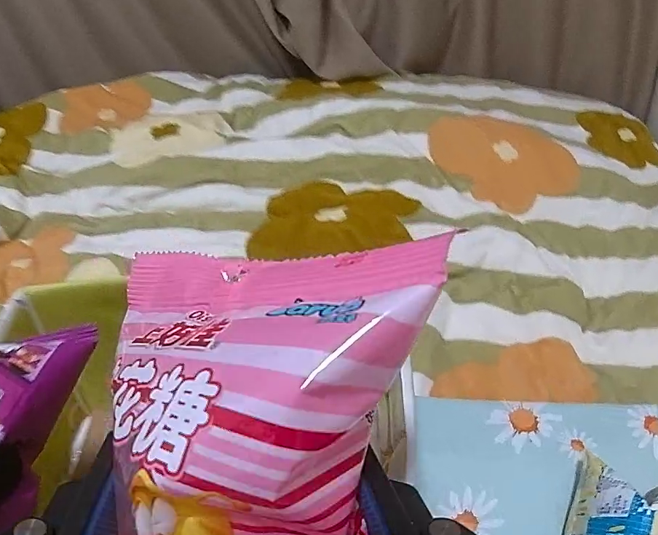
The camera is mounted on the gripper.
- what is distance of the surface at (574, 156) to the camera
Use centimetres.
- 72.7 centimetres
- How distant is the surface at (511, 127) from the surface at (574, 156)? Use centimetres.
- 13.3 centimetres
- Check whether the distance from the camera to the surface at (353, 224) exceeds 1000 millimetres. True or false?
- False
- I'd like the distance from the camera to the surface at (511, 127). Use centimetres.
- 78.1 centimetres
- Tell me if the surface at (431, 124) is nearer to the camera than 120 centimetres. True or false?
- True
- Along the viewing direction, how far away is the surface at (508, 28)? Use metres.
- 0.976 metres
